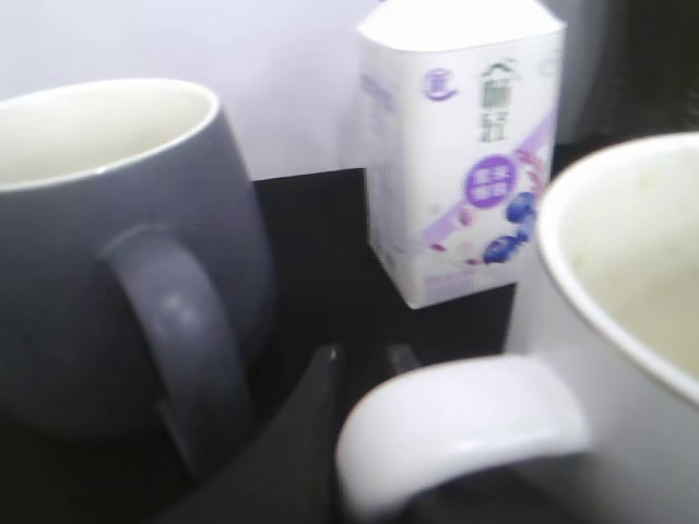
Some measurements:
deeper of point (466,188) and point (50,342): point (466,188)
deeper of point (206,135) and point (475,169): point (475,169)
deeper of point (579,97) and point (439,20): point (579,97)
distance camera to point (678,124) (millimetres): 221
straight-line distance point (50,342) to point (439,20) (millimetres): 133
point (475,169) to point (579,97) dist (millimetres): 148
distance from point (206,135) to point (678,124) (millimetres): 192
